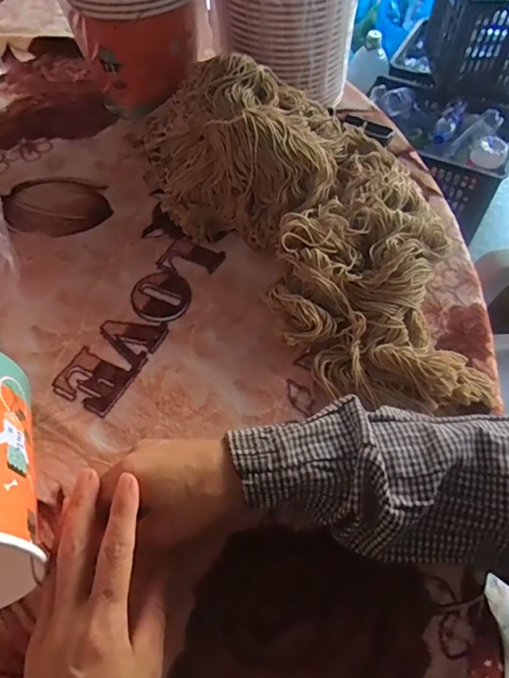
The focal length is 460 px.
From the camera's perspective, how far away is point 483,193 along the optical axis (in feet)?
4.154

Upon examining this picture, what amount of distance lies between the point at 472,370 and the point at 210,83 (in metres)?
0.366

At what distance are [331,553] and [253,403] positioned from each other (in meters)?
0.129

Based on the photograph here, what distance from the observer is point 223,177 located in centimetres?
45.9

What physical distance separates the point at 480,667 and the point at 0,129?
2.579 feet

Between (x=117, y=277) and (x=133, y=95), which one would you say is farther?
(x=133, y=95)

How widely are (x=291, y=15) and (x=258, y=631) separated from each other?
0.563 metres

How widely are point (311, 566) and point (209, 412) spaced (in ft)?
0.463

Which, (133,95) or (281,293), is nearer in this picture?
(281,293)

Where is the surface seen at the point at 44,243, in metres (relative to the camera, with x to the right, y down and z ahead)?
(-0.224, -0.103, 0.496)

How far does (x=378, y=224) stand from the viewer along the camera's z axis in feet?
1.450

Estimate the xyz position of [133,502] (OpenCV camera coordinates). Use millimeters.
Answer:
(-73, 98, 283)

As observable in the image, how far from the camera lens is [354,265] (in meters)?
0.429

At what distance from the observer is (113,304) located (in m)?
0.452

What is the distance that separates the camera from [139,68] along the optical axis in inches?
21.47

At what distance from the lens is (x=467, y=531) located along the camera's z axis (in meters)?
0.298

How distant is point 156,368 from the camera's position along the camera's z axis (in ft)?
1.362

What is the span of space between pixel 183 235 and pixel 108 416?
20.7cm

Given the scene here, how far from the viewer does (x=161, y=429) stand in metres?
0.386

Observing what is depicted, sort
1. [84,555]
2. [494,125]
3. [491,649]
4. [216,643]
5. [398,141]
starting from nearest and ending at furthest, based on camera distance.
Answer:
[84,555]
[216,643]
[491,649]
[398,141]
[494,125]

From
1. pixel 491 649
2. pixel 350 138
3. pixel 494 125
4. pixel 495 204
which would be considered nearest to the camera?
pixel 491 649

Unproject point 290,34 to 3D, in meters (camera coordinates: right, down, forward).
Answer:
(0.039, -0.335, 0.501)
